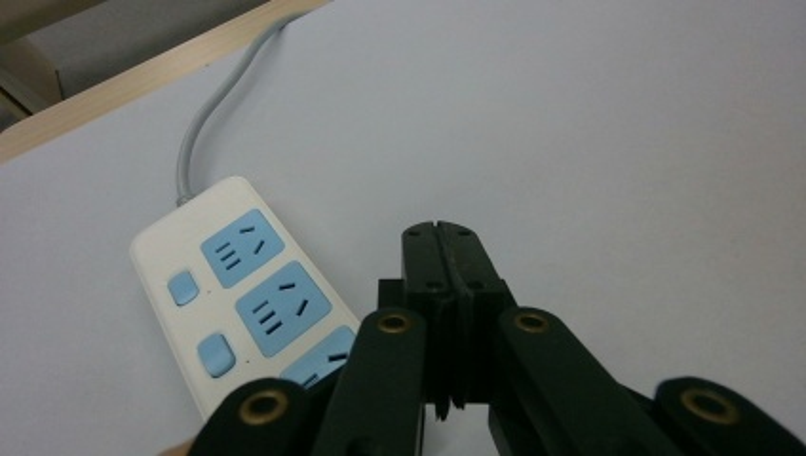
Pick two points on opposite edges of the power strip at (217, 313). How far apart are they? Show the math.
Physical span ~ 7.0 cm
Opposite edges: (169, 345), (306, 256)
Span in pixels = sqrt((306 - 169)**2 + (345 - 256)**2) = 163 px
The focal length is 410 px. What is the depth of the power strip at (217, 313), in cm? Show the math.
Depth = focal length * physical span / span in pixels = 410 * 7.0 / 163 = 17.6 cm
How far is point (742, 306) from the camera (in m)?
0.184
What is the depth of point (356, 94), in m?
0.301
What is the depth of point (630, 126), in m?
0.250
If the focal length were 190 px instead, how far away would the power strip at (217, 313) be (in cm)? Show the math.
Depth = focal length * physical span / span in pixels = 190 * 7.0 / 163 = 8.2 cm
